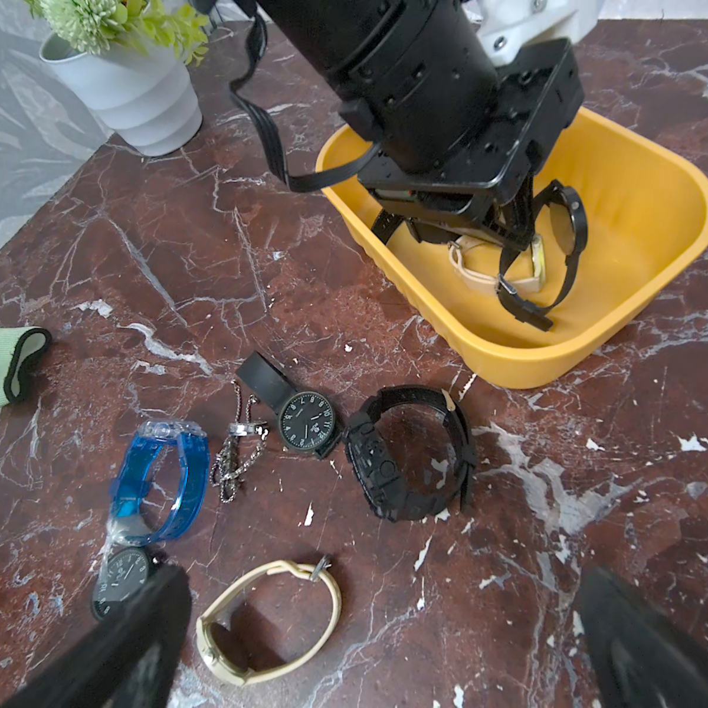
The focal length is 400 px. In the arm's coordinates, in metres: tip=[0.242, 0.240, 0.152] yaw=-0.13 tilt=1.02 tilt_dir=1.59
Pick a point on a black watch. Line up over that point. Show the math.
Black watch: pixel (567, 222)
Where the gripper would land: (447, 600)
Gap right in the picture ≈ 0.092 m
Gap up in the picture ≈ 0.184 m
Picture right, in the arm's axes = (cos(yaw), sin(yaw)) = (cos(-0.13), sin(-0.13)) = (0.992, -0.130)
Picture up, in the arm's axes = (-sin(yaw), cos(yaw)) = (0.130, 0.992)
Move = gap right × picture right + gap up × picture up = 0.092 × (0.992, -0.130) + 0.184 × (0.130, 0.992) = (0.115, 0.171) m
Goal = tip + move = (0.242, 0.240) + (0.115, 0.171) = (0.357, 0.411) m
Length of the move = √(0.115² + 0.171²) = 0.206 m
Lined up before the move (within 0.02 m)? 0.206 ≥ 0.02, so no
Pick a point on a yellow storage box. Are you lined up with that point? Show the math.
Yellow storage box: pixel (673, 202)
Where the gripper would land: (447, 600)
Gap right in the picture ≈ 0.152 m
Gap up in the picture ≈ 0.189 m
Picture right, in the arm's axes = (cos(yaw), sin(yaw)) = (cos(-0.13), sin(-0.13)) = (0.992, -0.130)
Picture up, in the arm's axes = (-sin(yaw), cos(yaw)) = (0.130, 0.992)
Move = gap right × picture right + gap up × picture up = 0.152 × (0.992, -0.130) + 0.189 × (0.130, 0.992) = (0.175, 0.168) m
Goal = tip + move = (0.242, 0.240) + (0.175, 0.168) = (0.417, 0.408) m
Length of the move = √(0.175² + 0.168²) = 0.243 m
Lined up (within 0.02 m)? 0.243 ≥ 0.02, so no
